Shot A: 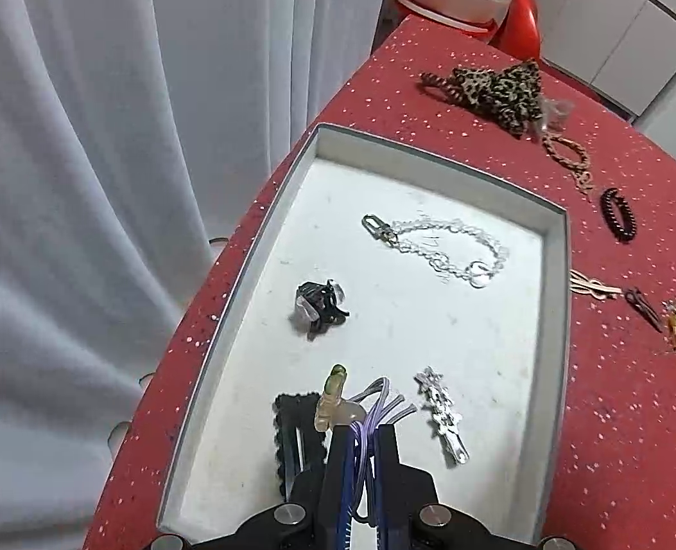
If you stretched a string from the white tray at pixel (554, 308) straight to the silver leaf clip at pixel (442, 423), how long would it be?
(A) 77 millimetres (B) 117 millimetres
(B)
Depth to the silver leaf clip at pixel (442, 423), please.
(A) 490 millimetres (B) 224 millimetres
(B)
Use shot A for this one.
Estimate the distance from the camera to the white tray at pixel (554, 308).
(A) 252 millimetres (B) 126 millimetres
(A)
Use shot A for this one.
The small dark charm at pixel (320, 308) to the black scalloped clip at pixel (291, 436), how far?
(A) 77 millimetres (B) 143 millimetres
(A)
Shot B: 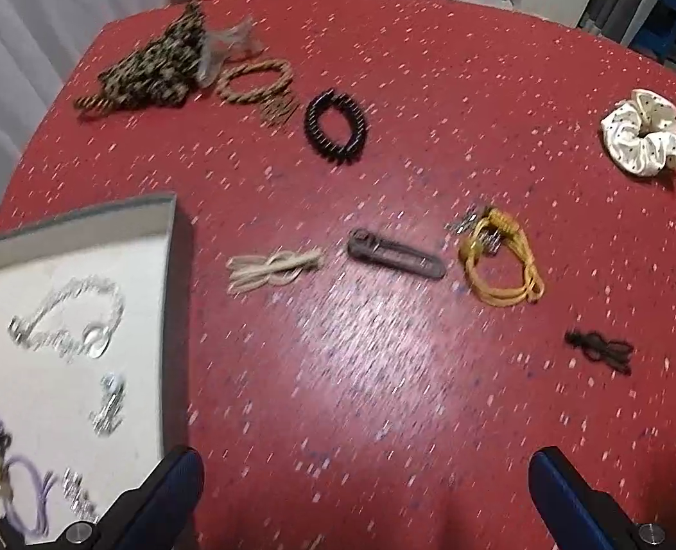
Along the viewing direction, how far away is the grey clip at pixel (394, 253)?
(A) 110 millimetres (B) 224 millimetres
(B)
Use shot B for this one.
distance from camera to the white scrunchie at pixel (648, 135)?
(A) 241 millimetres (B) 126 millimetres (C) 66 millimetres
(A)
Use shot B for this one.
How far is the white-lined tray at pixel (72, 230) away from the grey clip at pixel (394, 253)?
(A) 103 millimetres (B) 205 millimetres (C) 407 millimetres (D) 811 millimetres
(B)
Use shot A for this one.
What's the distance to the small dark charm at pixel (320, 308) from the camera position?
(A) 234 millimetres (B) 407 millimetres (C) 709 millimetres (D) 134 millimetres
(A)
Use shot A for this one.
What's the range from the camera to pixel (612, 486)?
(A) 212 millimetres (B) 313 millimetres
(A)
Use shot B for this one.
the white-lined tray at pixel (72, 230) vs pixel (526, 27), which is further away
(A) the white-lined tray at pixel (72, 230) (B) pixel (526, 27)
(B)
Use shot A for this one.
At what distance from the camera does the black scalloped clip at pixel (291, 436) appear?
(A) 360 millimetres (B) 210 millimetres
(B)
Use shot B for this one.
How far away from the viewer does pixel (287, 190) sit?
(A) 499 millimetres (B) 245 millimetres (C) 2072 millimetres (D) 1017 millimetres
(B)
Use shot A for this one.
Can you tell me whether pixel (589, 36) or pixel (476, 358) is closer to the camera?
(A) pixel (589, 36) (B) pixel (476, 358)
(B)
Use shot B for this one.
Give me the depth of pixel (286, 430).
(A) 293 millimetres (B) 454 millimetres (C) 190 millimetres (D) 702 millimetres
(C)
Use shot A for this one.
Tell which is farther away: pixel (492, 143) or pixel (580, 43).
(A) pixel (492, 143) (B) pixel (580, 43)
(B)
